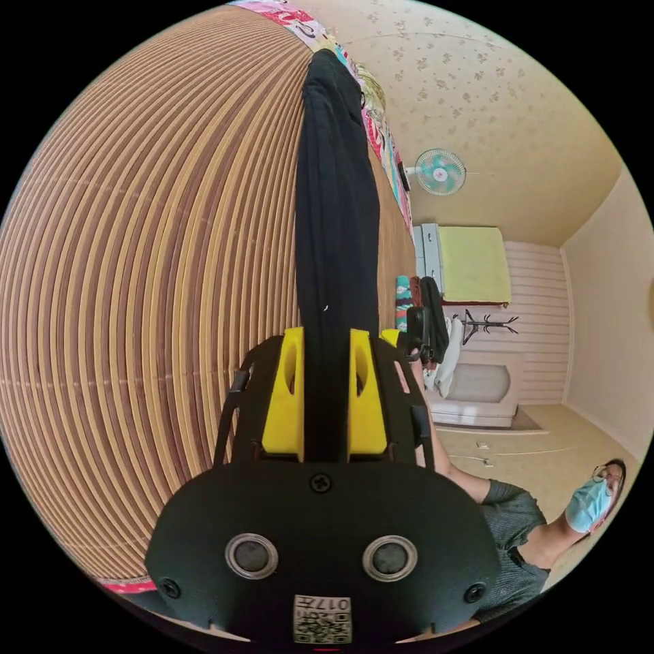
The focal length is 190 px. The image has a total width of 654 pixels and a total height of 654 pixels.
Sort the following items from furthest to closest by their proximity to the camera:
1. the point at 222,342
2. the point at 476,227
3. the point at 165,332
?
1. the point at 476,227
2. the point at 222,342
3. the point at 165,332

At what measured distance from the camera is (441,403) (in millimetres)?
2152

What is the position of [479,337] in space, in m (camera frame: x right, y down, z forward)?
(1.779, 0.073, 1.885)

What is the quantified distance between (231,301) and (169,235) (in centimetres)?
6.0

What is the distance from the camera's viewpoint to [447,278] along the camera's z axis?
1770 mm

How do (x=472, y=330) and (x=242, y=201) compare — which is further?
(x=472, y=330)

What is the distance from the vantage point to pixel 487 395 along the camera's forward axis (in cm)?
189.6

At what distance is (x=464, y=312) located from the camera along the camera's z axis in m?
1.915

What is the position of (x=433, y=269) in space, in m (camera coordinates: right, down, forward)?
(1.049, -0.629, 1.737)

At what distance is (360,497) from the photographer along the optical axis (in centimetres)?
4.2

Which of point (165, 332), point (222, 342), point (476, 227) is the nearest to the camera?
point (165, 332)

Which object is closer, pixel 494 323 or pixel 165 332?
pixel 165 332

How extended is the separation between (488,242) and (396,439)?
8.117 feet

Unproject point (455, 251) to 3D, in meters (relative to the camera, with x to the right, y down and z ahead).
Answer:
(1.349, -0.865, 1.714)

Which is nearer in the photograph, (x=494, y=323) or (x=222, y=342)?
(x=222, y=342)

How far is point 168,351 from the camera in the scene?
84 mm

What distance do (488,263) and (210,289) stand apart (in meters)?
2.393

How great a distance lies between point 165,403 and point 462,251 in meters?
2.384

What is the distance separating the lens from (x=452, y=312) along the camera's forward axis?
1980 mm

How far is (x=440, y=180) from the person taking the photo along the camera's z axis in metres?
0.869

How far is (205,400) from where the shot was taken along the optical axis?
0.103 meters

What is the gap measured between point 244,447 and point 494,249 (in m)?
2.516
